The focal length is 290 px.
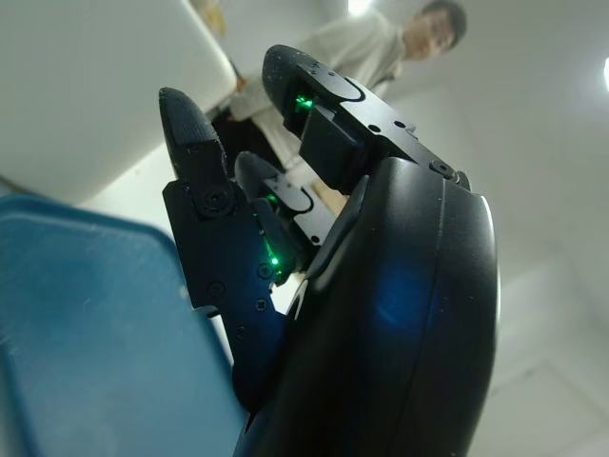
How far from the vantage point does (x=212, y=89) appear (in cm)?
21.2

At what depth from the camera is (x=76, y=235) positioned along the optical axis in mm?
211

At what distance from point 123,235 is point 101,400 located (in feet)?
0.437

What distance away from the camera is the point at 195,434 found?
0.653ft

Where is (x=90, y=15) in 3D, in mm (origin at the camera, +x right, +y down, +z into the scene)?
(-115, -118, 158)

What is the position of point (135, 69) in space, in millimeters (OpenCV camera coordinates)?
(-102, -99, 183)

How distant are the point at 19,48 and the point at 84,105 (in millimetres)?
41

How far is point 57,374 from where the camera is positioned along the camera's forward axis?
0.492ft

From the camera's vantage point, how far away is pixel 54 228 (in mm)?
199

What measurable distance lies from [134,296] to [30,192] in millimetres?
105

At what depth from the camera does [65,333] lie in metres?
0.165

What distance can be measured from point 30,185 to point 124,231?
73 millimetres

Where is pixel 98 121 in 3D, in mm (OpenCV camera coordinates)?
(-133, -69, 193)

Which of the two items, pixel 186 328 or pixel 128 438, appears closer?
pixel 128 438

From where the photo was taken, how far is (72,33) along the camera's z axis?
0.160 meters

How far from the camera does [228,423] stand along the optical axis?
0.752ft

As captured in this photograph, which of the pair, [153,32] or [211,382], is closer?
[153,32]

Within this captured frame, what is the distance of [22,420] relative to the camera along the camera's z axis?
0.416ft

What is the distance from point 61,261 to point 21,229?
3.0 centimetres

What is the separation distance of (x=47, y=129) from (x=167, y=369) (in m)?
0.185
